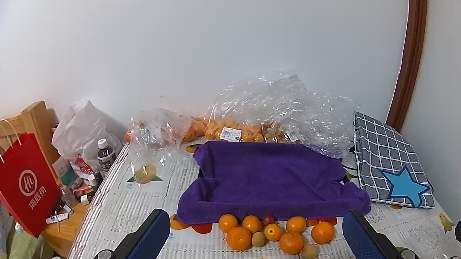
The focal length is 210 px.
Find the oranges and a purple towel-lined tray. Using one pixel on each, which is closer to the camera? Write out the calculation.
Oranges: at (238, 238), depth ≈ 31.0 cm
Purple towel-lined tray: at (270, 177), depth ≈ 47.6 cm
Depths: 31.0 < 47.6
Closer: oranges
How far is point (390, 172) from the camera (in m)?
0.492
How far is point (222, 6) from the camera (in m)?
0.487
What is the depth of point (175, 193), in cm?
40.8
